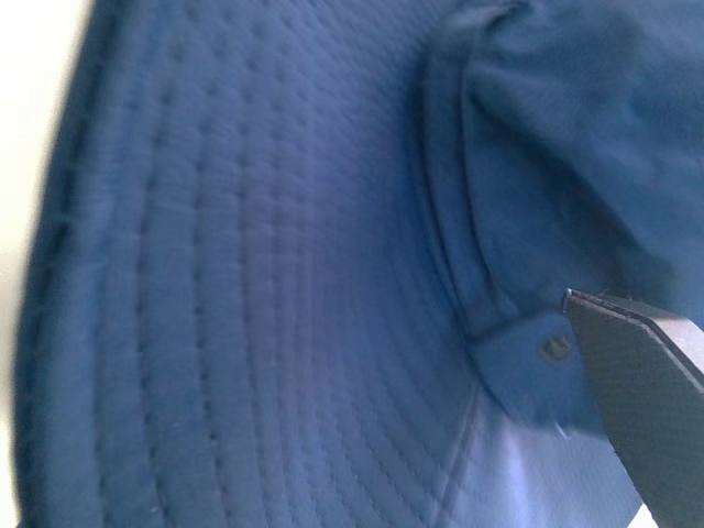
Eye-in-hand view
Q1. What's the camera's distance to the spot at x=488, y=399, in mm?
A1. roughly 138 mm

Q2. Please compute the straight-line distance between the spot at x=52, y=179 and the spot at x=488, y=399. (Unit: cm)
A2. roughly 13.0 cm

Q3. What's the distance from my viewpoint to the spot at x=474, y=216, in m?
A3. roughly 0.136 m

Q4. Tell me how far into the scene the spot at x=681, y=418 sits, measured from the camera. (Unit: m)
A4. roughly 0.066 m

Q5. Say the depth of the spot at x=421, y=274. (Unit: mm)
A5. roughly 135 mm

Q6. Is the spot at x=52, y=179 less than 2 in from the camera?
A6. nope

